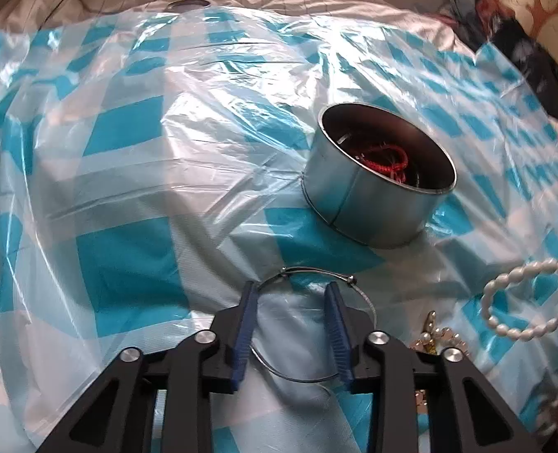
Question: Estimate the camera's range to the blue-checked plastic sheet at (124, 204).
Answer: About 12.0 centimetres

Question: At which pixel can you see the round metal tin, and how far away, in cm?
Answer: (377, 187), 12.1 centimetres

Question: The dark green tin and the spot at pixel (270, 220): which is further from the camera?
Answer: No dark green tin visible

